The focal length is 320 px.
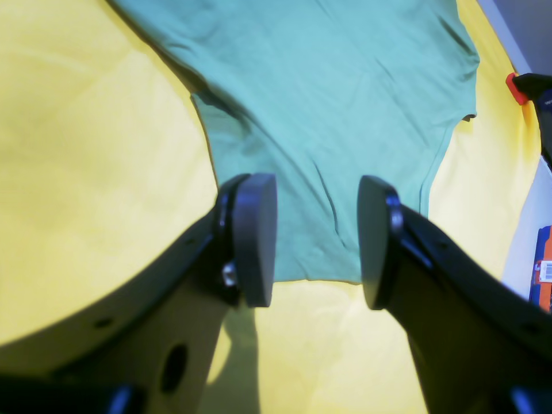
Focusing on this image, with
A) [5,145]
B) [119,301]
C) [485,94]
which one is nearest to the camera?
[119,301]

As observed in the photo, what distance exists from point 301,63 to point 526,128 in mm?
502

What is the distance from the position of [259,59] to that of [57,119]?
0.14 m

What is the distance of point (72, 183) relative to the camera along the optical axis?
0.19 m

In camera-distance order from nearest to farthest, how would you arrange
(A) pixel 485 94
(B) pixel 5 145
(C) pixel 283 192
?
(B) pixel 5 145
(C) pixel 283 192
(A) pixel 485 94

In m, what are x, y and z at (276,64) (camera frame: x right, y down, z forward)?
(0.002, -0.118, 0.261)

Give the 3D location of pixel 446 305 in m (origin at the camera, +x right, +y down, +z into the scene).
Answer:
(0.038, 0.022, 0.065)

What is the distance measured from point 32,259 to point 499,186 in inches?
21.25

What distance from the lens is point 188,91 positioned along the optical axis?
0.23 m

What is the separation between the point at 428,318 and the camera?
0.241 ft

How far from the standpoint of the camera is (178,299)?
0.07m

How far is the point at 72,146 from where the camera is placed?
0.19 metres

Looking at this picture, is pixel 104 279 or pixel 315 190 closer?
pixel 104 279

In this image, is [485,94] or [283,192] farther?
[485,94]

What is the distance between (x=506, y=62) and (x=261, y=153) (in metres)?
0.55

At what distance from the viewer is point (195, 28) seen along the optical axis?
0.23 meters

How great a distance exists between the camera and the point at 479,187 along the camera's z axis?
410 millimetres

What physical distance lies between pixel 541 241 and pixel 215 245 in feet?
2.06

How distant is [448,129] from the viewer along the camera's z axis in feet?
1.24

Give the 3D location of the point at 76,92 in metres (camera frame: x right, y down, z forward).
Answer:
(-0.113, -0.065, 0.194)

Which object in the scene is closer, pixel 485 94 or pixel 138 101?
pixel 138 101

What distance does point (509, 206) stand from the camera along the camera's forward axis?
17.79 inches

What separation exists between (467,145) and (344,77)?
0.23 meters
